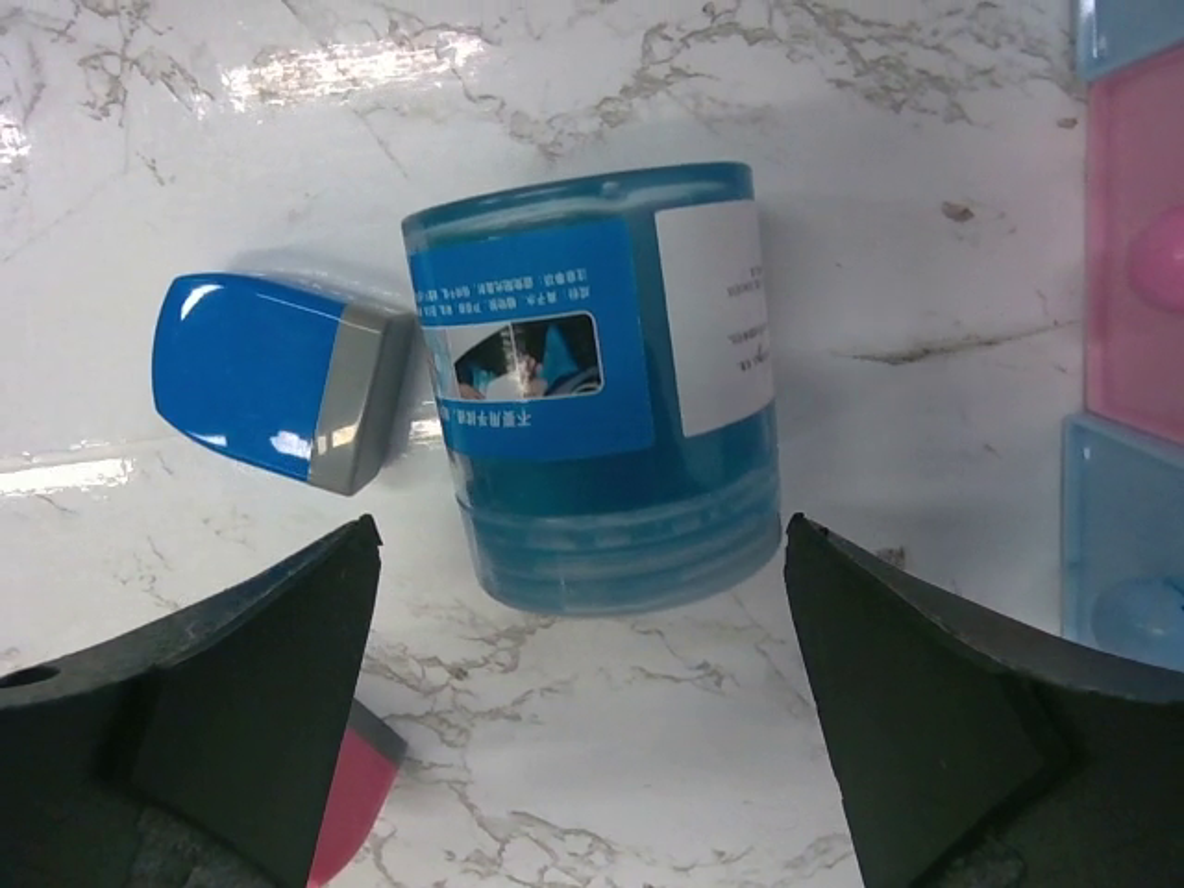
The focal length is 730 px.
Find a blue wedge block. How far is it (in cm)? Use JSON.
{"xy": [280, 382], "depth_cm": 15.8}
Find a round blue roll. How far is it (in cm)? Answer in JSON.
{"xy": [592, 391], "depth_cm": 11.2}
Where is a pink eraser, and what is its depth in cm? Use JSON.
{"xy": [345, 816], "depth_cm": 17.5}
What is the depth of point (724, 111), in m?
0.16
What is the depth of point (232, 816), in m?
0.09
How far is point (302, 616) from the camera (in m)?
0.11
